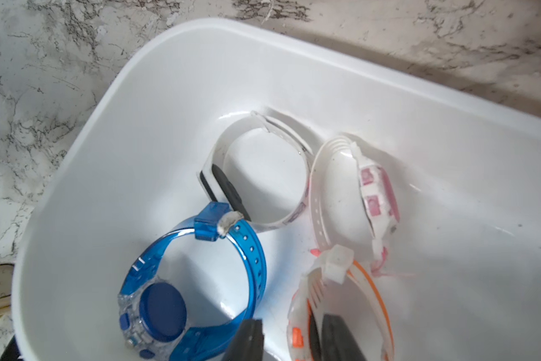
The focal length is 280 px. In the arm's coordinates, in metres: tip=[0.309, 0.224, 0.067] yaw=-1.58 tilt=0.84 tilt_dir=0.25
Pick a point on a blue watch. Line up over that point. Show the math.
Blue watch: at (153, 319)
Going straight down, the gripper lands at: (314, 317)
Offset right in the image ≈ -0.076 m
Offset up in the image ≈ -0.001 m
Image right, in the arm's axes = (cos(yaw), sin(yaw)) = (cos(-1.58), sin(-1.58)) = (-0.009, -1.000)
Image up, in the arm's axes = (-sin(yaw), cos(yaw)) = (1.000, -0.009)
Move = offset right × image right + offset up × image up = -0.076 × (-0.009, -1.000) + (-0.001) × (1.000, -0.009) = (0.000, 0.076) m
Goal = tip + move = (0.309, 0.224) + (0.000, 0.076) = (0.309, 0.300) m
Distance to move = √(0.000² + 0.076²) = 0.076 m
Lined up already (within 0.02 m)? 0.076 ≥ 0.02, so no
